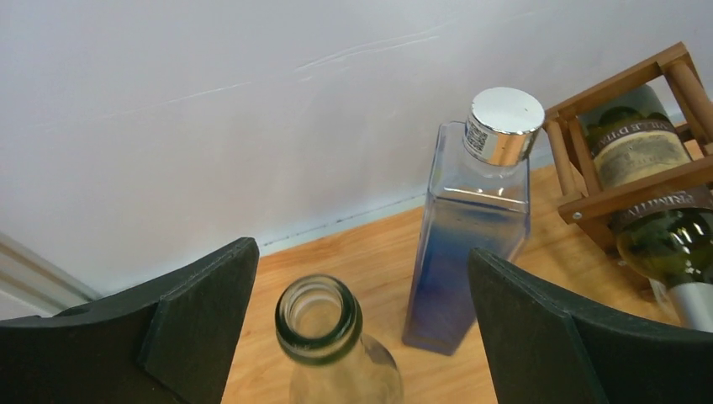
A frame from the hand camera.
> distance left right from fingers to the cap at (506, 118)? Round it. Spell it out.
Right seven centimetres.
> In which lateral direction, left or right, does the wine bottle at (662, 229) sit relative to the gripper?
Right.
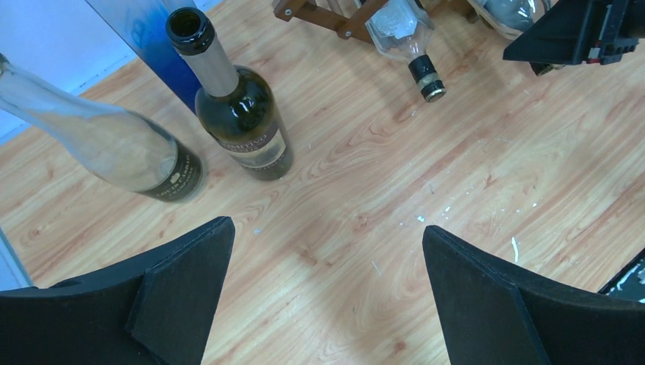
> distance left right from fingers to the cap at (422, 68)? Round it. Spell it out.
Right twelve centimetres.
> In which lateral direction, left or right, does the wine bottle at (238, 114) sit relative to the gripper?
Left.
